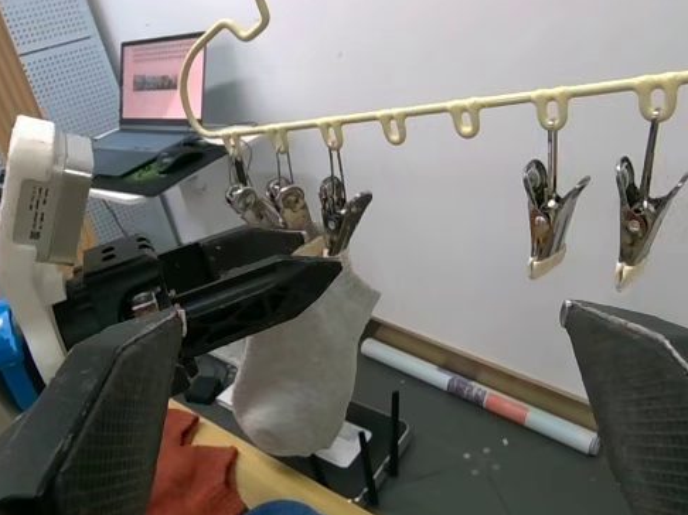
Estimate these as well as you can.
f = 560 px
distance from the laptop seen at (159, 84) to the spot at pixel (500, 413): 109 cm.
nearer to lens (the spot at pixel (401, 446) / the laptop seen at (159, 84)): The spot at pixel (401, 446).
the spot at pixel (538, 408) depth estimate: 115 cm.
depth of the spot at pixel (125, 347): 8 cm.
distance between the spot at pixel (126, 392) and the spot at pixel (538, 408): 120 cm.
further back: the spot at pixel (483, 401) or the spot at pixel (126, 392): The spot at pixel (483, 401).
